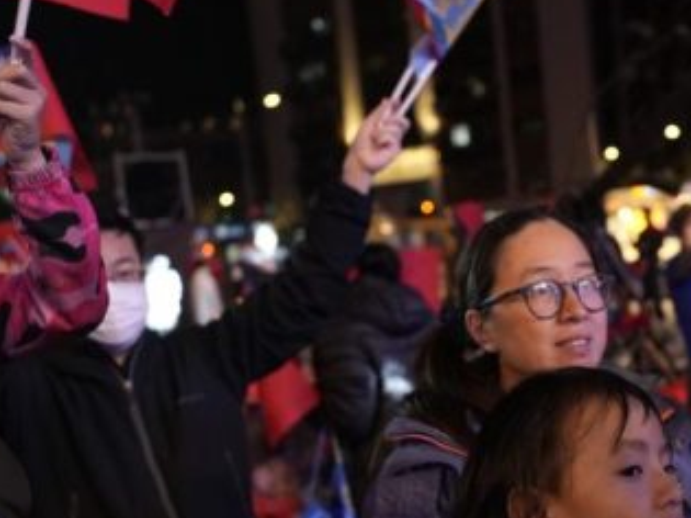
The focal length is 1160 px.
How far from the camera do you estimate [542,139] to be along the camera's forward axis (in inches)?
2364

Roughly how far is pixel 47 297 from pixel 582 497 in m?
1.38

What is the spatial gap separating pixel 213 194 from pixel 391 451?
58218mm

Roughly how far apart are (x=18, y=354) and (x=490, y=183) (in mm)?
60674

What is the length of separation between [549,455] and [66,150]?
12.6 feet

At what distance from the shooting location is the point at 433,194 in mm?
61190

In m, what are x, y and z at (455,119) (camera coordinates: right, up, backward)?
(6.12, 7.61, -64.41)

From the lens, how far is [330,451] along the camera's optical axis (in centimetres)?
531

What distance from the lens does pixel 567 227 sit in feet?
9.46

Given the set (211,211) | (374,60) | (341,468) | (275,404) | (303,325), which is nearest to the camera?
(303,325)

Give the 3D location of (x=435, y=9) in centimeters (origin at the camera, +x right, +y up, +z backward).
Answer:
(31, 82, -393)

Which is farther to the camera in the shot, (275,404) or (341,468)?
(275,404)

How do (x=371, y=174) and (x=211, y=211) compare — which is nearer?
(x=371, y=174)

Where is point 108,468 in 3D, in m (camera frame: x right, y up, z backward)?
(-0.61, -0.56, -3.21)

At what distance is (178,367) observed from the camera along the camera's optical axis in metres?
3.39

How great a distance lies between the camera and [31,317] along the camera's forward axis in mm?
2855

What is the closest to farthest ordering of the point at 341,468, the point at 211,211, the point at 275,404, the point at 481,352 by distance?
the point at 481,352 < the point at 341,468 < the point at 275,404 < the point at 211,211

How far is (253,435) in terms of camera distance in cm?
746

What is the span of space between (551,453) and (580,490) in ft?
0.28

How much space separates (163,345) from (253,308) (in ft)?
0.89

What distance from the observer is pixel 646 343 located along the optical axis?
974cm

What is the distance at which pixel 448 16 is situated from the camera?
3916 mm

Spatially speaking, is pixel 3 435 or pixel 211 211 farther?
pixel 211 211
